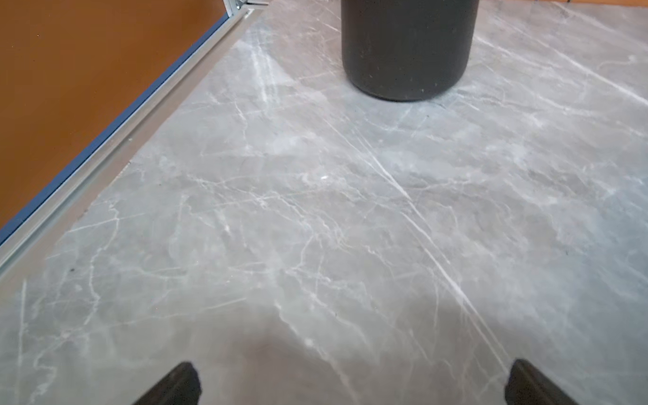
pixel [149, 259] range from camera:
17.9 centimetres
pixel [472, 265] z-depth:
15.3 centimetres
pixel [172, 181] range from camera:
21.2 centimetres
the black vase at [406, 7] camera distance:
18.7 centimetres
